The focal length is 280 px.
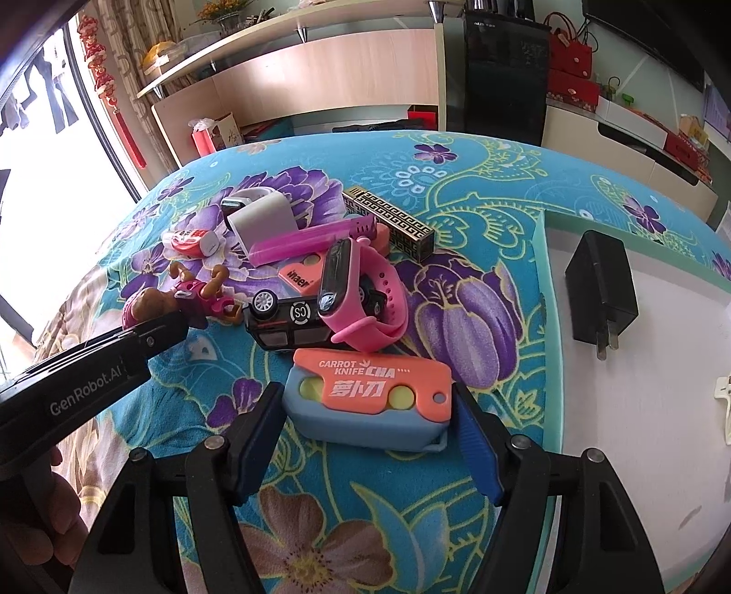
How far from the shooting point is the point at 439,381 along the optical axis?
0.11m

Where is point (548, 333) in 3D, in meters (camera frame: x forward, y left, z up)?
(0.118, -0.092, -0.010)

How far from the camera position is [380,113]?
1228 mm

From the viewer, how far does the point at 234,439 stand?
0.241ft

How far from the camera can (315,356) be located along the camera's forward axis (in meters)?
0.12

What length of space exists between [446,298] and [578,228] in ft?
0.37

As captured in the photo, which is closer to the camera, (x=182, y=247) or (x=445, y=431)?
(x=445, y=431)

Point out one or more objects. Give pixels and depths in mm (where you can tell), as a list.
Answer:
- pink tube [311, 237]: 156 mm
- white charger block [261, 220]: 174 mm
- black plug [598, 284]: 101 mm
- black toy car [292, 320]: 128 mm
- pink watch band [362, 293]

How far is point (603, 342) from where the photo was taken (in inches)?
3.96

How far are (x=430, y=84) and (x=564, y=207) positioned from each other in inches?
46.82

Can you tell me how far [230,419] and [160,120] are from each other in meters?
1.46

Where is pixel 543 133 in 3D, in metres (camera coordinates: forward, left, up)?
(0.811, -0.752, 0.759)

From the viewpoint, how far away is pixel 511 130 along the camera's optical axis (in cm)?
84.6

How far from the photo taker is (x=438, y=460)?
107mm

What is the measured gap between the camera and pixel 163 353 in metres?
0.16

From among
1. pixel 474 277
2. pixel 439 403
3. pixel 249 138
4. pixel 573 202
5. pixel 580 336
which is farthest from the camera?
pixel 249 138

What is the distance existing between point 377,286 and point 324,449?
9.1cm

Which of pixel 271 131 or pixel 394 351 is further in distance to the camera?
pixel 271 131
